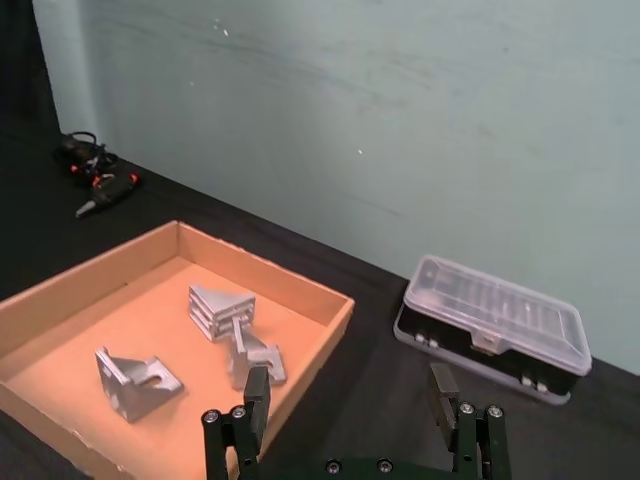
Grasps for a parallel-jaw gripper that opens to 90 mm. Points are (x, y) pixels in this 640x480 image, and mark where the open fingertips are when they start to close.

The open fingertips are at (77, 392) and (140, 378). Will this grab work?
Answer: Yes

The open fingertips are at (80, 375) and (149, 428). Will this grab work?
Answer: Yes

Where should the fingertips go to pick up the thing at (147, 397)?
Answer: [[87, 359], [160, 419]]

